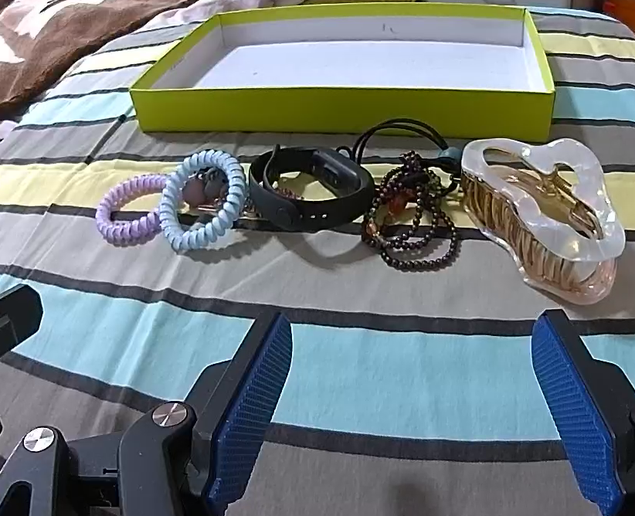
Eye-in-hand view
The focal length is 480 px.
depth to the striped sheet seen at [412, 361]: 17 centimeters.
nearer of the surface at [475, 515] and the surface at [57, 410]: The surface at [475, 515].
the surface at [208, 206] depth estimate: 25 centimeters.
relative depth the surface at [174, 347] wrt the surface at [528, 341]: 3 centimeters.
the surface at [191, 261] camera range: 23 centimeters.
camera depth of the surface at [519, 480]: 14 centimeters.
